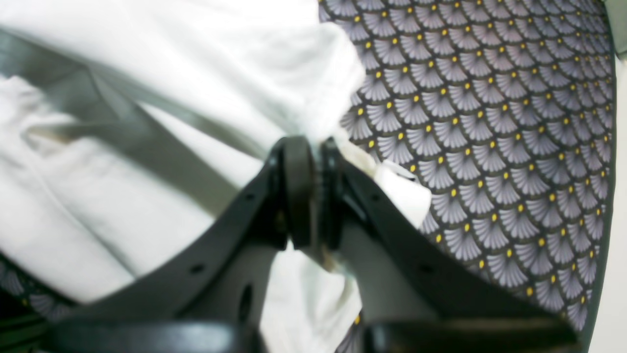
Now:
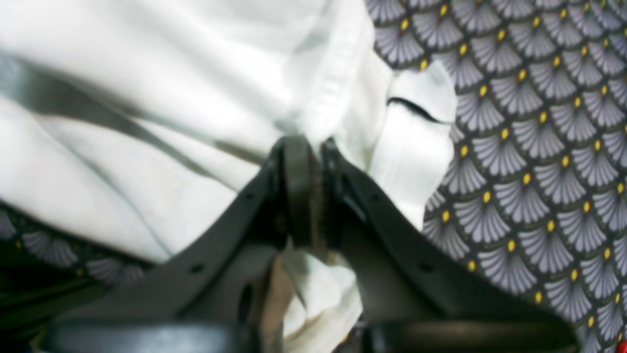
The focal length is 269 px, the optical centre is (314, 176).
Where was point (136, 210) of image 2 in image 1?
hidden
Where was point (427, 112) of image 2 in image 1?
hidden
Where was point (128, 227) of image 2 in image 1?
hidden
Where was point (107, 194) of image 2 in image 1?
[118, 275]
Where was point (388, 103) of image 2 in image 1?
hidden
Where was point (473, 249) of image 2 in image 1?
hidden
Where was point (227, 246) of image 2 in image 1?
on the gripper
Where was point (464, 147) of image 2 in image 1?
hidden
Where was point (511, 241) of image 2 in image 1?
hidden
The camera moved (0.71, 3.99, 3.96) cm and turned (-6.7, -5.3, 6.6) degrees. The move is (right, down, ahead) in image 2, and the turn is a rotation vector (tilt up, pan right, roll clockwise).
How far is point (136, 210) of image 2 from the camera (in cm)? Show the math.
In image 1: hidden, so can't triangulate
Depth ≈ 12.3 cm
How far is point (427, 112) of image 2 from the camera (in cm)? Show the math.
In image 1: hidden, so can't triangulate
Depth ≈ 14.4 cm
